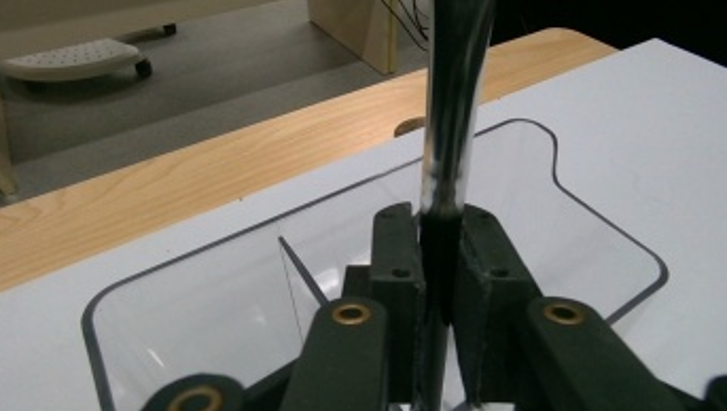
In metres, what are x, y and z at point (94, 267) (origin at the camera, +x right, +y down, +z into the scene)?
(-0.133, 0.031, 0.230)

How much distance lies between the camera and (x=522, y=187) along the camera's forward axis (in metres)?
0.144

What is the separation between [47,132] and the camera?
4.556ft

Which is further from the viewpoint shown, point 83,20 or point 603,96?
point 83,20

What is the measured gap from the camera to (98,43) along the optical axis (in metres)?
1.547

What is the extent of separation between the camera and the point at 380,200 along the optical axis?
122 millimetres

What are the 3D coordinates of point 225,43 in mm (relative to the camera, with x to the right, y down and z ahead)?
(-527, -623, 1793)

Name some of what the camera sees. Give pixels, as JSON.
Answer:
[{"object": "pen", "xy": [454, 90]}]

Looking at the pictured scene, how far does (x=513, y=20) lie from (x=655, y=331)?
1.230 metres

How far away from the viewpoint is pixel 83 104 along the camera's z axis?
149.0 cm

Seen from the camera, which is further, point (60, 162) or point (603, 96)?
point (60, 162)

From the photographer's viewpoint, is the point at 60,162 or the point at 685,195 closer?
the point at 685,195

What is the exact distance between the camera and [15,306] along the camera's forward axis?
21.5 cm

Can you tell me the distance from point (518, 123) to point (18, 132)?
165.8cm

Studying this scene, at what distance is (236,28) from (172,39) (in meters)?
0.247

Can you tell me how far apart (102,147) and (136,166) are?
1.173 meters

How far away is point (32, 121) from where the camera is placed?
4.679 ft

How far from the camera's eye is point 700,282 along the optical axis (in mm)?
215
